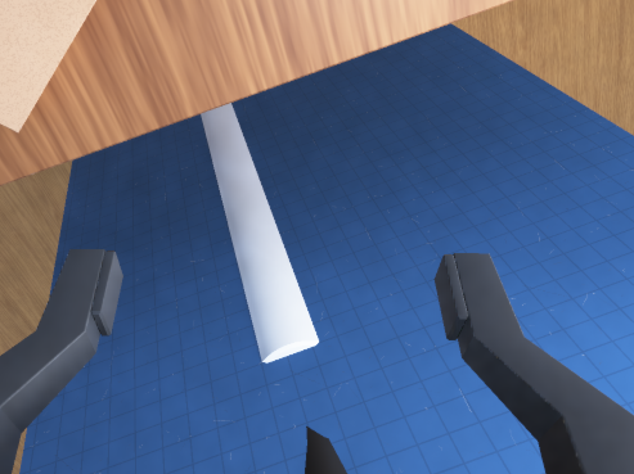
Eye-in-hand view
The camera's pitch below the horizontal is 50 degrees.
